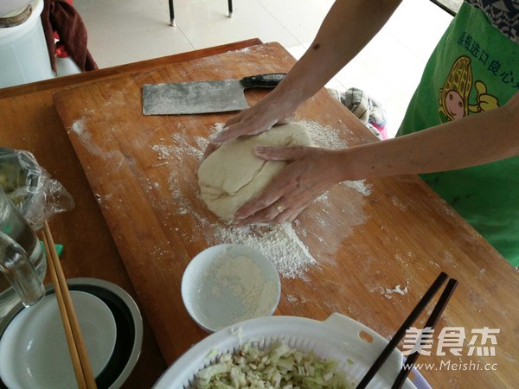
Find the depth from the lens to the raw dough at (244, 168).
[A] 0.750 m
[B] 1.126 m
[B] 1.126 m
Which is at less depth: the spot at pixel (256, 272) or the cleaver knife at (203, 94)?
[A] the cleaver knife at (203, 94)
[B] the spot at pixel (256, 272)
[B] the spot at pixel (256, 272)
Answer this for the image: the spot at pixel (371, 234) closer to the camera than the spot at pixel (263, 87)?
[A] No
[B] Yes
[B] Yes
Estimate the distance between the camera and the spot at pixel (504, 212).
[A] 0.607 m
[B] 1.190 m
[B] 1.190 m
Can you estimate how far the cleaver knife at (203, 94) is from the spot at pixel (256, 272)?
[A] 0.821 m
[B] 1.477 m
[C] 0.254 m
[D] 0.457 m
[D] 0.457 m
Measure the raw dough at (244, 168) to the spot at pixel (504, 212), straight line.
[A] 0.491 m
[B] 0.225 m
[A] 0.491 m
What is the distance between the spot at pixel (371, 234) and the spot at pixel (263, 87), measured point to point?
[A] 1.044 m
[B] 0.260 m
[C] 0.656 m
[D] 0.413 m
[D] 0.413 m
